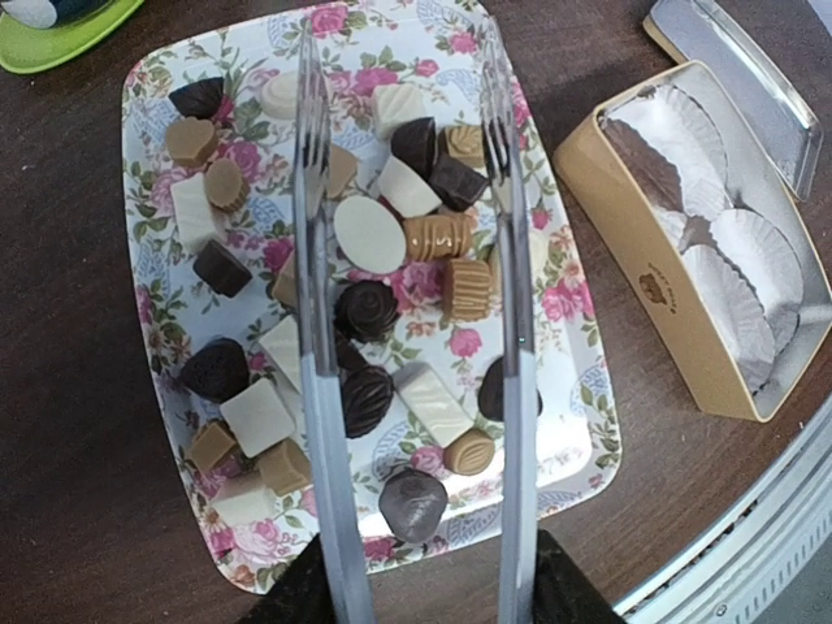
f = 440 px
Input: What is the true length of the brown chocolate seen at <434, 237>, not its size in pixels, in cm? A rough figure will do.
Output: 3 cm
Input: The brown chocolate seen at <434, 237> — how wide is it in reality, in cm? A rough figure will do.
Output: 2 cm
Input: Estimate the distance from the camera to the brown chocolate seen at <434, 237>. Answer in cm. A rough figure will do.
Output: 19 cm
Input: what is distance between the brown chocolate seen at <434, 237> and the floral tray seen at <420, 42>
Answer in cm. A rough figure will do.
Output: 13 cm
